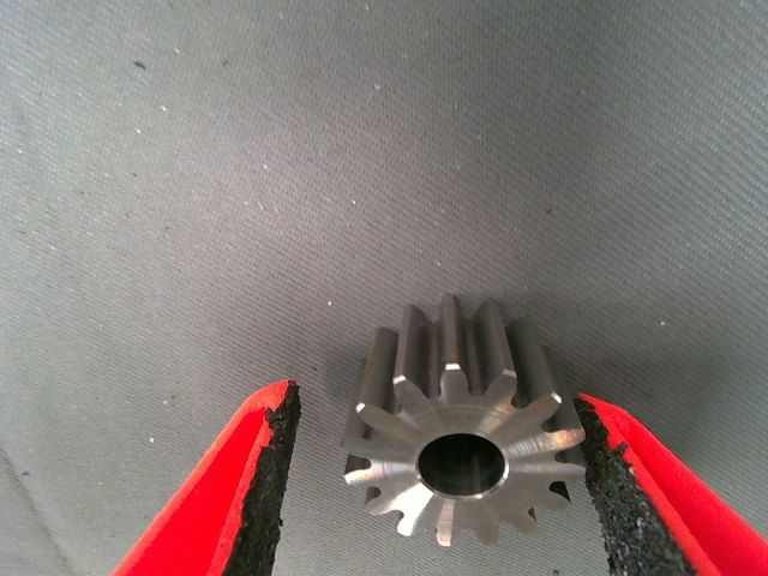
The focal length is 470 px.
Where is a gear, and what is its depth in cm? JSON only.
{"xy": [449, 447], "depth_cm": 8.8}
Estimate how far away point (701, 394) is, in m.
0.096
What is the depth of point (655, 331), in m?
0.090
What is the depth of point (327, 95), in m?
0.075
